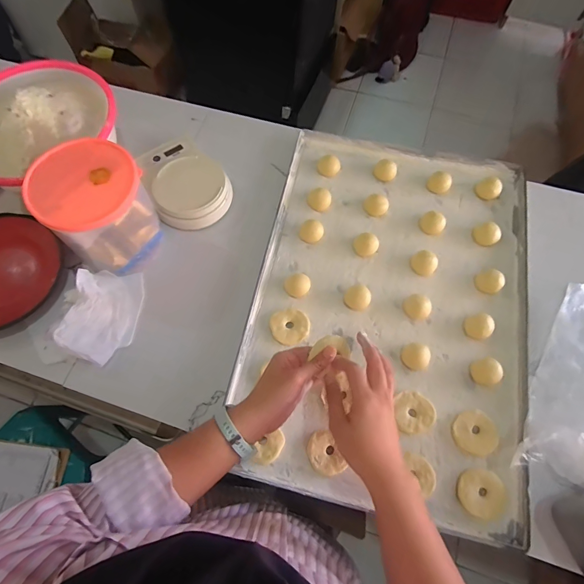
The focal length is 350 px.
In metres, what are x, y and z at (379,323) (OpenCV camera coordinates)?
(0.135, 0.053, 0.552)

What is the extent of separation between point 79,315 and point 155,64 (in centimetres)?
135.2

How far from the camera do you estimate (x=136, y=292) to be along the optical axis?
21.50 inches

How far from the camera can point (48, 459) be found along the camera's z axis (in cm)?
73.2

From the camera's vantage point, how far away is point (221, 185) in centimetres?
59.6

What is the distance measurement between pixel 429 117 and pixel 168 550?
2.147 meters

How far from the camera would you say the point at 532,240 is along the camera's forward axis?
639mm

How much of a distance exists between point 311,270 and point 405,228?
0.596ft

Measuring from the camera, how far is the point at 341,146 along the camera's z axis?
0.688m

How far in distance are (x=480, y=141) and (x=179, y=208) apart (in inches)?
69.55

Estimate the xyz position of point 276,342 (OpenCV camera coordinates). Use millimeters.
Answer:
(-26, 80, 519)

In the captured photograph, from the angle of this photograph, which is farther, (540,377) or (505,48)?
(505,48)

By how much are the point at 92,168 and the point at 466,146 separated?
187.9 centimetres

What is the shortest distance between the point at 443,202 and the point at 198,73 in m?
1.233

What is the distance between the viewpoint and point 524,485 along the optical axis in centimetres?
44.1

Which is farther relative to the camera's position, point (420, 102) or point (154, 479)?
point (420, 102)

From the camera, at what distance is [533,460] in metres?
0.449

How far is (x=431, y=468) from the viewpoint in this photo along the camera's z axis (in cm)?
45.3

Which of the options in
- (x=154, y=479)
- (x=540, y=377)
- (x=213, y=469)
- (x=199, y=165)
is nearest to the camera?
(x=154, y=479)

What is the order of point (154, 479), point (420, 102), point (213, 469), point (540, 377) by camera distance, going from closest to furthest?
point (154, 479)
point (213, 469)
point (540, 377)
point (420, 102)

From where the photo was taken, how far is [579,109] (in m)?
1.827

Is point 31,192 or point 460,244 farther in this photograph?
point 460,244

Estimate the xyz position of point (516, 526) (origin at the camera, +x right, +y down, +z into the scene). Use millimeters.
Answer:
(280, 297, 428)
